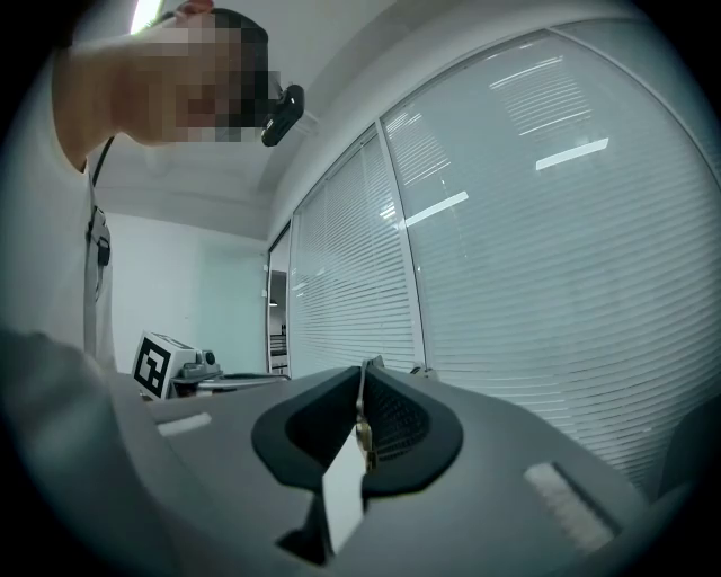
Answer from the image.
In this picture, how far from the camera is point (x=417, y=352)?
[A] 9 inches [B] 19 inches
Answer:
B
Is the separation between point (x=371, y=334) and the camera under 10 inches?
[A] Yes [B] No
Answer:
B
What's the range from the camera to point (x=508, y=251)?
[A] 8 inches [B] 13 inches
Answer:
B
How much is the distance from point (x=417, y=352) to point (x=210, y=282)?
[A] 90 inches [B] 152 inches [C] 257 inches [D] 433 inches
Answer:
A
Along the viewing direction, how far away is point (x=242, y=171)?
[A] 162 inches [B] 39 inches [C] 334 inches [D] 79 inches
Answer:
D
